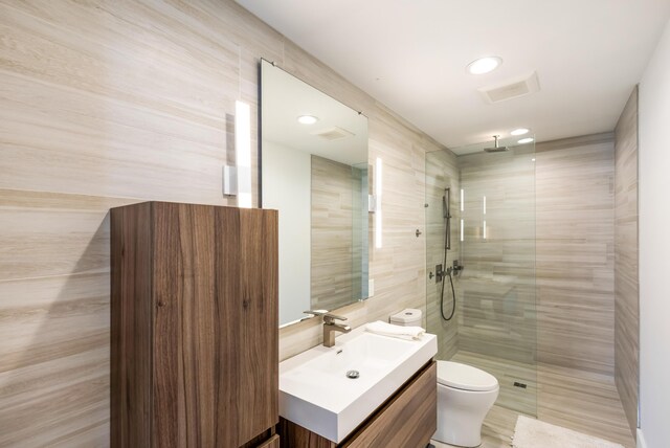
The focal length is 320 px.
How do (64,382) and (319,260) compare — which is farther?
(319,260)

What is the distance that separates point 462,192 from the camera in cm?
316

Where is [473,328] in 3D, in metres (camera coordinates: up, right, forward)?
(-1.03, 1.37, 3.17)

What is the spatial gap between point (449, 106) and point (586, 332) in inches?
111

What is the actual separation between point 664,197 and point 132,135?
7.89 feet

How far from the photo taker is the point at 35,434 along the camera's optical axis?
86 cm

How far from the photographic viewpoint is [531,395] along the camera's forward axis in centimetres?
274

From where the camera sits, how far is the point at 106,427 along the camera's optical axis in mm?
998

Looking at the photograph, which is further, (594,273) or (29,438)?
(594,273)

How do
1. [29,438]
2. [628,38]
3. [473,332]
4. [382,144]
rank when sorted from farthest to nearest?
[473,332], [382,144], [628,38], [29,438]

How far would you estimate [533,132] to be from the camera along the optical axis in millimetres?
3205

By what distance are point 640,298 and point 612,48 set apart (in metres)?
1.56

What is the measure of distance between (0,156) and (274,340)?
3.04ft

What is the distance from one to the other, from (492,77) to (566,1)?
67cm

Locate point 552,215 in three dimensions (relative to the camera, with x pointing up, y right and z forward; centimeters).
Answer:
(10, 239, 354)

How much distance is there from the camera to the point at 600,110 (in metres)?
2.65

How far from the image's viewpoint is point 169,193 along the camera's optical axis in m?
1.16

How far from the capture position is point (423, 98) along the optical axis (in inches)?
93.1

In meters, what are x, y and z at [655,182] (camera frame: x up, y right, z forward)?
(0.23, 1.77, 1.77)

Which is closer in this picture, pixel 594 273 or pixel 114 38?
pixel 114 38

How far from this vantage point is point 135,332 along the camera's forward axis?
0.91 m

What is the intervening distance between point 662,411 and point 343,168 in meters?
2.12

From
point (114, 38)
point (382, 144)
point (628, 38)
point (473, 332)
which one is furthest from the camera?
point (473, 332)
